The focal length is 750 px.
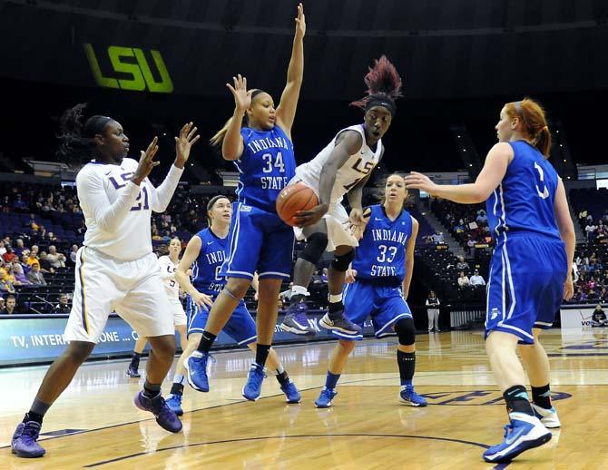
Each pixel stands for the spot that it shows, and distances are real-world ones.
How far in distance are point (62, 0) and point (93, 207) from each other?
19846mm

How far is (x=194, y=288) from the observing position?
7086 mm

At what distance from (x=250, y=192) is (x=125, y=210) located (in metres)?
1.17

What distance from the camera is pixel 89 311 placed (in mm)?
4715

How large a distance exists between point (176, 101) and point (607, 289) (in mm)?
15875

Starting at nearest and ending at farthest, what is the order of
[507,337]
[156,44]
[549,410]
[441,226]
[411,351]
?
[507,337]
[549,410]
[411,351]
[156,44]
[441,226]

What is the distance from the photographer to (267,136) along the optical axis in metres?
5.68

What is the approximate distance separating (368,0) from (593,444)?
23.2 m

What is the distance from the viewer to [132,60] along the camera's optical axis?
24.2 m

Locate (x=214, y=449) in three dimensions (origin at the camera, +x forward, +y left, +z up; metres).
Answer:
(4.61, 0.55, -1.33)

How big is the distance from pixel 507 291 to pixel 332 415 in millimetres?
2318

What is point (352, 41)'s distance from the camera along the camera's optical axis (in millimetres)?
26109

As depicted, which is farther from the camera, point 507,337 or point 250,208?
point 250,208

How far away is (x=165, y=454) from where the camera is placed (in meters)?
4.50

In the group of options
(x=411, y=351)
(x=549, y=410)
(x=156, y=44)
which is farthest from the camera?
(x=156, y=44)

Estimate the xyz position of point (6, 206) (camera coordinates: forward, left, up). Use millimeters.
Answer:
(20969, 8351, 803)

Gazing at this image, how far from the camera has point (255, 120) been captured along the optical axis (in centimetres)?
578

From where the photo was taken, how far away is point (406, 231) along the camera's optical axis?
6922 mm

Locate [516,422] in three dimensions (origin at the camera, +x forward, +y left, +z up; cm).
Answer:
(395, -113, -99)

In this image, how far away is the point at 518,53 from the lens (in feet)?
86.7

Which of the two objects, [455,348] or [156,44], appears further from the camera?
[156,44]

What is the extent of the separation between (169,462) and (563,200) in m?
2.82
